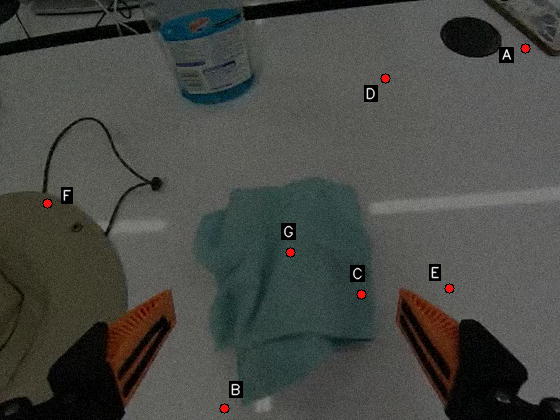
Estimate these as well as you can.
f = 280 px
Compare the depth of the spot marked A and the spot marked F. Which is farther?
spot marked A
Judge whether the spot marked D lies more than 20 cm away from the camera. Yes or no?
yes
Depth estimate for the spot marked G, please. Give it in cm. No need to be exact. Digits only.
27
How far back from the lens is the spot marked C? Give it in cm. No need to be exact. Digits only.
28
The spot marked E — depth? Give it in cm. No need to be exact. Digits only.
29
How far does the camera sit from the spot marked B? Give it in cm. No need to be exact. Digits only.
26
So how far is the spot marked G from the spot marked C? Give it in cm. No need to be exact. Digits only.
9
